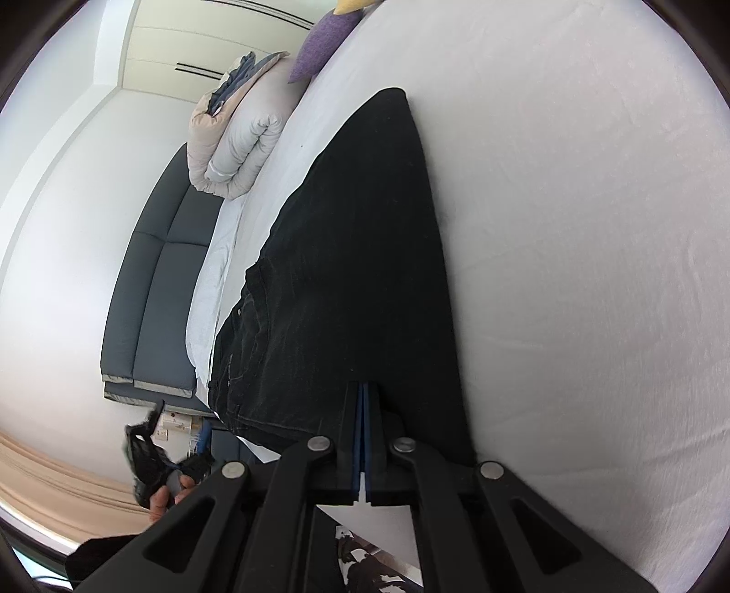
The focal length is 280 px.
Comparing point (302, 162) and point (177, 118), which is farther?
point (177, 118)

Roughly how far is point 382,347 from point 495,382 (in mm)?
52

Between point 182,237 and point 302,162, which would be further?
point 182,237

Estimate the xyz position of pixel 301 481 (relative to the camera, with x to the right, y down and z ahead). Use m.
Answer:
(-0.016, 0.043, 0.062)

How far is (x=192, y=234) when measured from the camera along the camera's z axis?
1.429m

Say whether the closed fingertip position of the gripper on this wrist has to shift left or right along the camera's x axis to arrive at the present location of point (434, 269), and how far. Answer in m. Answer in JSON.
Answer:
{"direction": "right", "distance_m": 0.027}

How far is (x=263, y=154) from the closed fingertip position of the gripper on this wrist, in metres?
1.103

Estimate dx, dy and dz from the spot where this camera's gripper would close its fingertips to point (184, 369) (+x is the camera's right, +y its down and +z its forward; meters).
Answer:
(-0.939, 0.246, 1.101)

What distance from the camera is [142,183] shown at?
141.4 centimetres

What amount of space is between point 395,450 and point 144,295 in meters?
1.675

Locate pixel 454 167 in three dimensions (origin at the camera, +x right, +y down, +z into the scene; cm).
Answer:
(4.3, -7.1, 11.7)

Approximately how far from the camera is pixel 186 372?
4.045 ft

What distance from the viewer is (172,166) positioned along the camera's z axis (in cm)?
146.7

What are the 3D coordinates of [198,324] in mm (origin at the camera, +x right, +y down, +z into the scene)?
(-721, 41, 1072)

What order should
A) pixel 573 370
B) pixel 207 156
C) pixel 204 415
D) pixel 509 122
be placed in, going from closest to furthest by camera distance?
pixel 573 370, pixel 509 122, pixel 207 156, pixel 204 415

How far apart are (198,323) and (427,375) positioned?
4.031 ft

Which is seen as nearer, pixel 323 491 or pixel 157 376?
pixel 323 491

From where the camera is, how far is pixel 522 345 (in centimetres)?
7.8

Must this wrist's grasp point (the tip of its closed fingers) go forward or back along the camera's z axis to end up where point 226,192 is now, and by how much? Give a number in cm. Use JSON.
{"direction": "forward", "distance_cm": 104.5}

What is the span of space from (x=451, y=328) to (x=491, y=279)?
23 mm

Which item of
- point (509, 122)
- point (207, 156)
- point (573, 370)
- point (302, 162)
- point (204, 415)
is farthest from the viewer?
point (204, 415)

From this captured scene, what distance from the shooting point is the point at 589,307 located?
0.060 metres

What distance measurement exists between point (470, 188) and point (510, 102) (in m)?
0.053

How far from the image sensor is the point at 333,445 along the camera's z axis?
0.259ft

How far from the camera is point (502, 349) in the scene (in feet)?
0.273

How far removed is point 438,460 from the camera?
7.1 centimetres

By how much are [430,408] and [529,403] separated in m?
0.037
